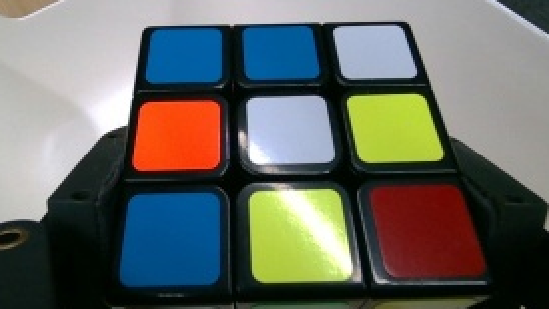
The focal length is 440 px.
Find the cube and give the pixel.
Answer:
[298, 172]

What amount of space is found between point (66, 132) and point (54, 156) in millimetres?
18

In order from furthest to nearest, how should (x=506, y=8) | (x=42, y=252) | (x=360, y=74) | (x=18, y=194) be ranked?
(x=18, y=194) > (x=506, y=8) > (x=360, y=74) > (x=42, y=252)

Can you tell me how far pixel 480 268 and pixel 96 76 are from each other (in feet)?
0.895

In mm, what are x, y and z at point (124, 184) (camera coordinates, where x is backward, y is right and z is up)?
(-75, -26, -5)

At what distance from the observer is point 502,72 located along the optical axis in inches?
5.90

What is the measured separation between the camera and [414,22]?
0.170 m

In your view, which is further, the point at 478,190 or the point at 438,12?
the point at 438,12

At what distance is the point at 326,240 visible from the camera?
71 millimetres

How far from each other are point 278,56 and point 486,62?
0.315 ft

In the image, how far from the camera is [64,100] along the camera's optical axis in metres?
0.281

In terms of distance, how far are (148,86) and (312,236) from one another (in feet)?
0.140

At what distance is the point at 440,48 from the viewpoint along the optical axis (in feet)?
0.547

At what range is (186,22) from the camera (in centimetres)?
29.0

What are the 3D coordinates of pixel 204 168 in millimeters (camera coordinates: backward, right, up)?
(-76, -12, -2)

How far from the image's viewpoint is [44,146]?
27.5 cm

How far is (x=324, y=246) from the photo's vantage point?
70 millimetres

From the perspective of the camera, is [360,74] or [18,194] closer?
[360,74]
